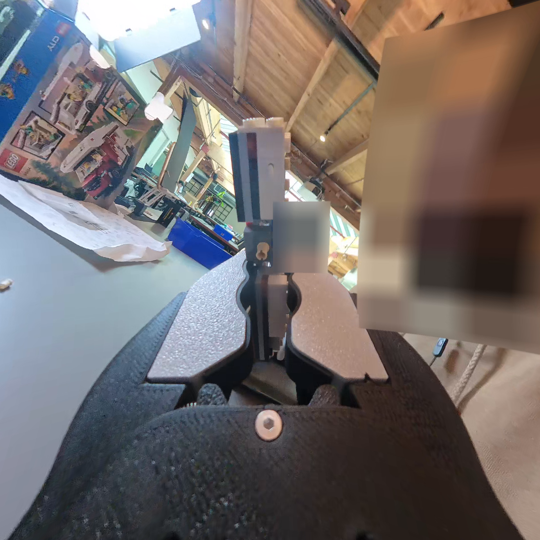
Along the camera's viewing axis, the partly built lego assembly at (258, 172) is 0.090 meters out.
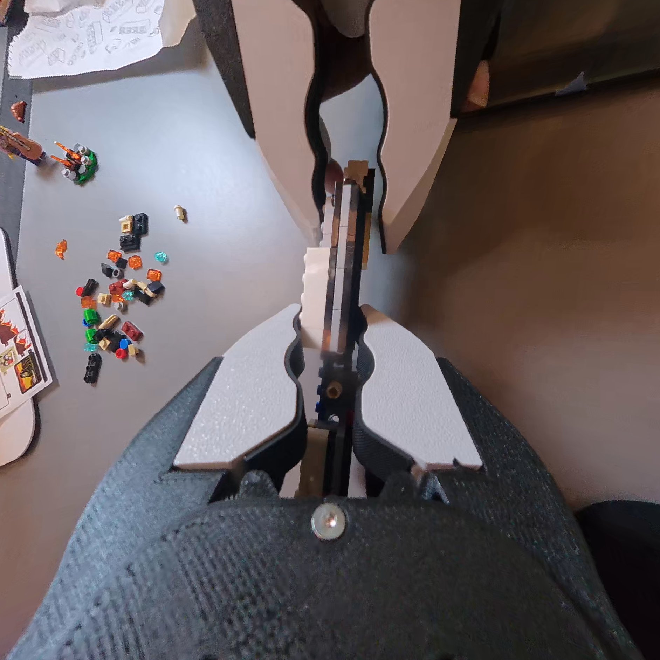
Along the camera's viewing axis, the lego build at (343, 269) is 0.109 meters out.
